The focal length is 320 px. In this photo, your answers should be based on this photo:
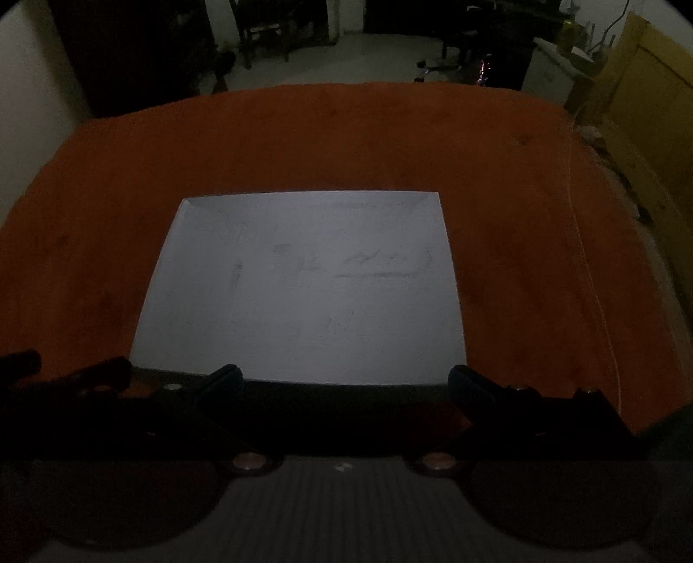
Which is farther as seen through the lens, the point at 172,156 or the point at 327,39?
the point at 327,39

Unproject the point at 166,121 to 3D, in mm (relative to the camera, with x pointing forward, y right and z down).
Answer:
(845, -633, -602)

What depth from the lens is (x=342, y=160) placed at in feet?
2.19

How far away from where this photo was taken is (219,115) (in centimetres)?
81.0

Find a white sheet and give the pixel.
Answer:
(302, 285)

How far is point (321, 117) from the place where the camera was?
0.76 metres

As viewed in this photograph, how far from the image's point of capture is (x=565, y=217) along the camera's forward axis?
574mm

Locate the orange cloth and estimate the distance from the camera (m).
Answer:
[519,259], 0.534 m

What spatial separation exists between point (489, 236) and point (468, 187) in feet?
0.42

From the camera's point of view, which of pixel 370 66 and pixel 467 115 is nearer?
pixel 467 115

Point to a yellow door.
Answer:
(640, 87)

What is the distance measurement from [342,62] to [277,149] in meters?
1.88

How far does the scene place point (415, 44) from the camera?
2.06 m

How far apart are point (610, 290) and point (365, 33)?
3032mm

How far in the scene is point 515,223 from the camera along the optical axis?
56.9cm

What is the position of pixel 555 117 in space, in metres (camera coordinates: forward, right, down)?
(0.739, 0.627, -0.558)

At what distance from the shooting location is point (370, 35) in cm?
220.5

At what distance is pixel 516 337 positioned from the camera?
0.47m

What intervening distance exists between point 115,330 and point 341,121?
71.4cm

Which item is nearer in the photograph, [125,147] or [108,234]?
[108,234]
